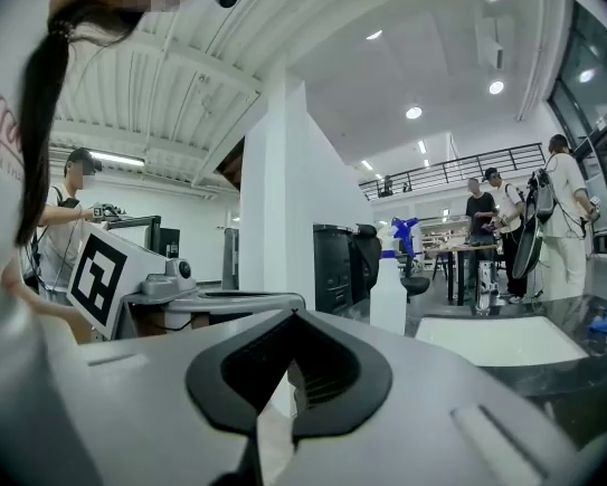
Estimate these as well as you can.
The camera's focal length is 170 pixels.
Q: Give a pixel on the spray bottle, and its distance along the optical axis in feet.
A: [388, 286], 1 ft
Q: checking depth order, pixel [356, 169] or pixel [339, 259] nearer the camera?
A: pixel [339, 259]
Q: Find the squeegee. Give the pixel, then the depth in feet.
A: squeegee not visible
